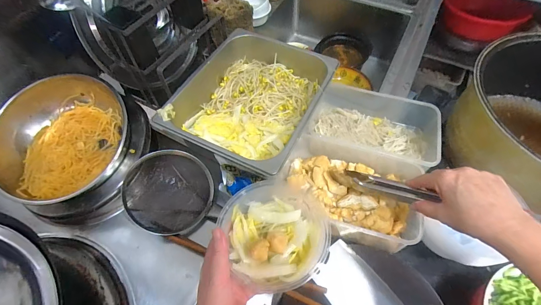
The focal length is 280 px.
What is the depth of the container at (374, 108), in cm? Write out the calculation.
Endpoints: (323, 91), (441, 145)
True span ≈ 27.0 cm
Span in the image = √((441 - 323)² + (145 - 91)²) = 130 px
Depth = focal length · true span / span in the image = 280 · 27.0 / 130 = 58.2 cm
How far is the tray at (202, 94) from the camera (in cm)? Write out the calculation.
Endpoints: (273, 38), (211, 152)
True span ≈ 28.7 cm
Span in the image = √((273 - 211)² + (152 - 38)²) = 130 px
Depth = focal length · true span / span in the image = 280 · 28.7 / 130 = 61.8 cm
